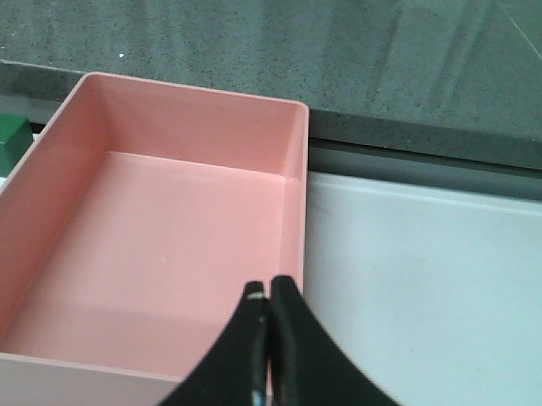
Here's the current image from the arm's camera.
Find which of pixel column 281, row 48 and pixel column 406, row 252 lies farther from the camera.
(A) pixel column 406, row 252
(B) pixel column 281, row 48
(B) pixel column 281, row 48
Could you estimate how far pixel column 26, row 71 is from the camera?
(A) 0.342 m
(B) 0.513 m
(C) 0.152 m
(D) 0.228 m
(B) 0.513 m
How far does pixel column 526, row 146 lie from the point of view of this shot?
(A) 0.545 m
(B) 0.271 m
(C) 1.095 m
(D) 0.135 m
(A) 0.545 m
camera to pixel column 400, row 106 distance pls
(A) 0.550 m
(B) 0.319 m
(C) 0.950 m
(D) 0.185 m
(A) 0.550 m
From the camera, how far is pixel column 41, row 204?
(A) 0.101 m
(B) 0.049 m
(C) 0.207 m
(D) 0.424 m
(D) 0.424 m
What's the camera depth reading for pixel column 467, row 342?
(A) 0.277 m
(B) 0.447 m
(B) 0.447 m
